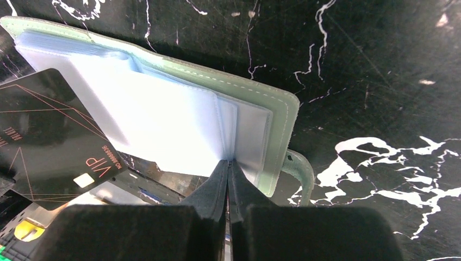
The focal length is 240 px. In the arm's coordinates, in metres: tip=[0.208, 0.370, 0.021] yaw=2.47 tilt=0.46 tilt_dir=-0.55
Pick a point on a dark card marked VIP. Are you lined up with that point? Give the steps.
Dark card marked VIP: pixel (54, 136)
Spot straight below the gripper: (231, 157)
Error right in the image ≈ -0.084 m
Error up in the image ≈ 0.028 m
Image right, in the arm's axes = (cos(yaw), sin(yaw)) = (cos(2.47), sin(2.47)) = (-0.783, 0.622)
Image up, in the arm's axes = (-sin(yaw), cos(yaw)) = (-0.622, -0.783)
Move = error right · image right + error up · image up = -0.084 · (-0.783, 0.622) + 0.028 · (-0.622, -0.783) = (0.048, -0.074) m
New position = tip + move = (0.208, 0.370) + (0.048, -0.074) = (0.256, 0.296) m
Distance to move = √(0.048² + (-0.074)²) = 0.088 m
Lined up (within 0.02 m)? 0.088 ≥ 0.02, so no
